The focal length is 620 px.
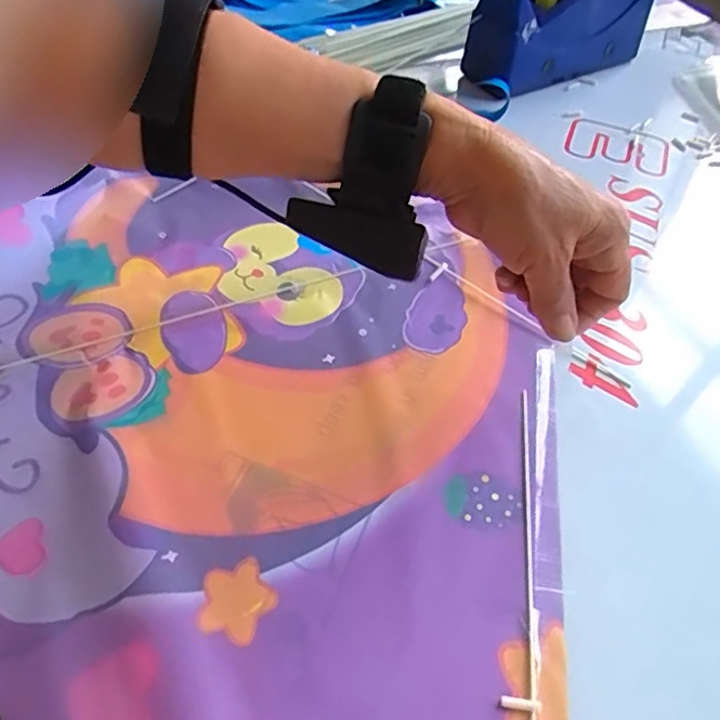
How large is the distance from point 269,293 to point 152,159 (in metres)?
0.153

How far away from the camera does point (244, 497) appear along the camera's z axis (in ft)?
1.100

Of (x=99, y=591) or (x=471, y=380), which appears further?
(x=471, y=380)

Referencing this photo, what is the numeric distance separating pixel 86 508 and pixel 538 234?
0.270 meters

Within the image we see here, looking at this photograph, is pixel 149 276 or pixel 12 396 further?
pixel 149 276

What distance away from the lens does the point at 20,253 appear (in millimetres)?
426

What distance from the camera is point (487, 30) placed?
598 mm

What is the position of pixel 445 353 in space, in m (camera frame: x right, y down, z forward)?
(0.055, -0.004, 0.399)

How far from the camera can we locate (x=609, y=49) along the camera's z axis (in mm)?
627

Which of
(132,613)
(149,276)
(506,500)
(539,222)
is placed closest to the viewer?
(539,222)

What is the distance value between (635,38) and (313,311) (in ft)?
1.670

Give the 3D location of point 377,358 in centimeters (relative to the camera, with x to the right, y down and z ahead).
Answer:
(1.1, -0.1, 39.8)

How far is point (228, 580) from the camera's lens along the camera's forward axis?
31.0 cm

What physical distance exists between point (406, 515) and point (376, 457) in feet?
0.127

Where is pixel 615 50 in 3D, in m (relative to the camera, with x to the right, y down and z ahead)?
(0.273, -0.331, 0.637)

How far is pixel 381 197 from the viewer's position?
0.954 feet

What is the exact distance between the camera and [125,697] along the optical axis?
0.282 metres

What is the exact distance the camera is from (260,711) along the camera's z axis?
0.906 feet

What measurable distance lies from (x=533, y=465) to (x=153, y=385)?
0.231 meters

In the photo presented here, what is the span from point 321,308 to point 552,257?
0.596ft

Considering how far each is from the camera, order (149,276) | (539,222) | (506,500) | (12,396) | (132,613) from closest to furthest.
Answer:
1. (539,222)
2. (132,613)
3. (506,500)
4. (12,396)
5. (149,276)

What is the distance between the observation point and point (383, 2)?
2.421 ft

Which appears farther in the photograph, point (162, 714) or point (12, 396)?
point (12, 396)
